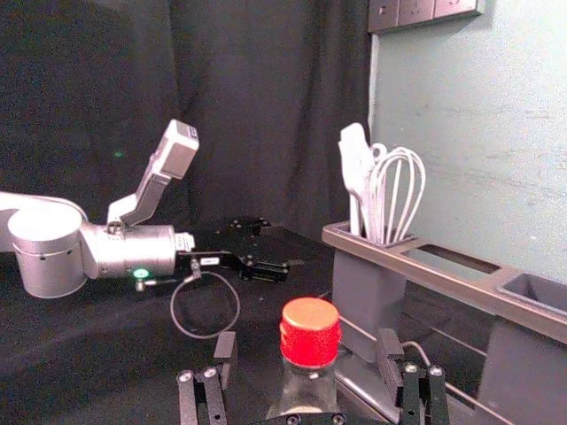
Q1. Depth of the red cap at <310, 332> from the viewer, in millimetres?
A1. 165 millimetres

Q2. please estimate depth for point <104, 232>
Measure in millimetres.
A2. 357 millimetres

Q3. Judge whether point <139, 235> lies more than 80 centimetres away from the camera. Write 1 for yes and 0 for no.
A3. 0

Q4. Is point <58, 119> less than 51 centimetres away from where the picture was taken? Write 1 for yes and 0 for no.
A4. 0

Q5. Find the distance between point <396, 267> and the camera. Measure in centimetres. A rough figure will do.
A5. 28 centimetres

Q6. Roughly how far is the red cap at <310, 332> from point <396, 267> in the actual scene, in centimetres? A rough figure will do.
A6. 14 centimetres

